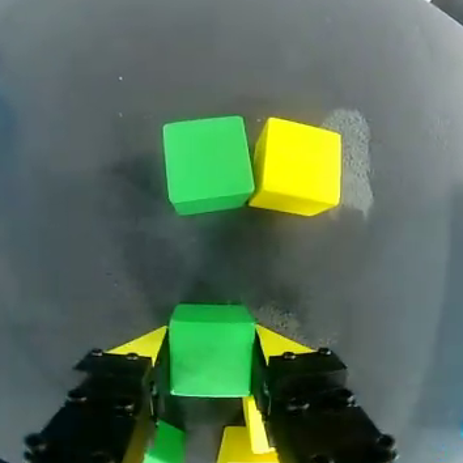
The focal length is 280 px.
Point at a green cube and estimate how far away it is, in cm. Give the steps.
Location: (207, 153)
Endpoints: (166, 170), (249, 160)
Span in the image = √((249 − 166)² + (170 − 160)²) = 84 px
Actual span ≈ 2.7 cm
Distance = focal length × actual span / span in the image = 280 × 2.7 / 84 = 9.0 cm
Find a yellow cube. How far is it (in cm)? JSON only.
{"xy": [297, 160], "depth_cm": 9.0}
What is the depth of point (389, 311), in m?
0.114
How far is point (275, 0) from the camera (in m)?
0.130
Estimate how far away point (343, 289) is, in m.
0.114
